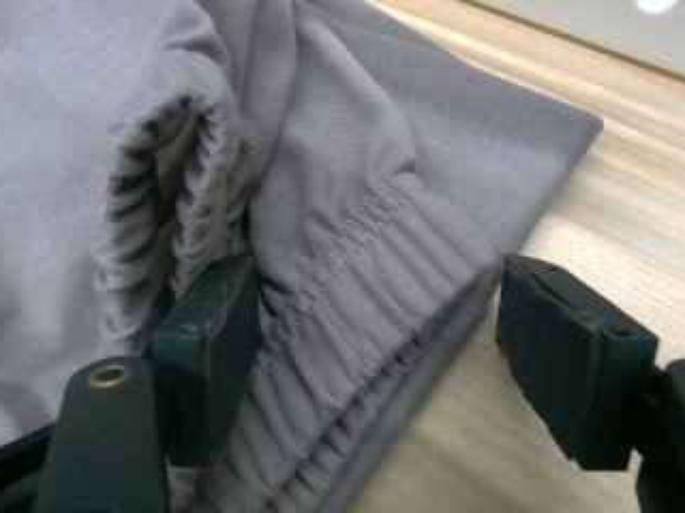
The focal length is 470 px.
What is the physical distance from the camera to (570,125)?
9.9 centimetres

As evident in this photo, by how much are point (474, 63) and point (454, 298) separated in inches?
3.15

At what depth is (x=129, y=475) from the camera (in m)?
0.049

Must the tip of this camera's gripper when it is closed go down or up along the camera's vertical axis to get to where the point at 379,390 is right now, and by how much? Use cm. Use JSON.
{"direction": "down", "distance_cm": 1.8}

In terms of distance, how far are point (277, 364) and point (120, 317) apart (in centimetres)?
3.1

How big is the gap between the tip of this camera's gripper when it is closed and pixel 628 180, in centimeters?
7.0

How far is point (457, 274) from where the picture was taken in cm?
9.0

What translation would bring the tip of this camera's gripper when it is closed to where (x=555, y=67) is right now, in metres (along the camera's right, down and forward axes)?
(0.053, -0.060, 0.019)

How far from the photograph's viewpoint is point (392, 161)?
100 mm

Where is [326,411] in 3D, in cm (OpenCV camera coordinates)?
(-0.3, 2.8, 8.4)

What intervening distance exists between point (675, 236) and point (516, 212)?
4.7 centimetres

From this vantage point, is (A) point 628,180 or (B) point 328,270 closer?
(B) point 328,270

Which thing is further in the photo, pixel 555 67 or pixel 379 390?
pixel 555 67

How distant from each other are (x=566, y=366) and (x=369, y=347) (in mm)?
33

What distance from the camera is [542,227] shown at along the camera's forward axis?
102 mm

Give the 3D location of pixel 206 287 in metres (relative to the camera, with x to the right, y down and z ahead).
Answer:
(-0.023, 0.005, 0.080)

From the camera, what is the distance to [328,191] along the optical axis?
9.9 centimetres

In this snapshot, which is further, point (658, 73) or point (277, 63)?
point (658, 73)

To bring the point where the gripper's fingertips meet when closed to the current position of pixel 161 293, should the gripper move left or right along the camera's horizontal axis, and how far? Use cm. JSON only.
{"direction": "left", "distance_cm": 4.3}

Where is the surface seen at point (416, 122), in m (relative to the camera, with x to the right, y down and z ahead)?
(0.017, -0.031, 0.108)

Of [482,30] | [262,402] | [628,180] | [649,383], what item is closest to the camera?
[649,383]

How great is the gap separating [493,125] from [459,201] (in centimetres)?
2.0

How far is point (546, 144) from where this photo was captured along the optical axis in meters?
0.100

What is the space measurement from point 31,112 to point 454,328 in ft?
0.385

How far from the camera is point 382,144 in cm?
10.1

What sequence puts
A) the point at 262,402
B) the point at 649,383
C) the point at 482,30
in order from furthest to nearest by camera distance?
1. the point at 482,30
2. the point at 262,402
3. the point at 649,383

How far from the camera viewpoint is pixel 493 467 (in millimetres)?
100
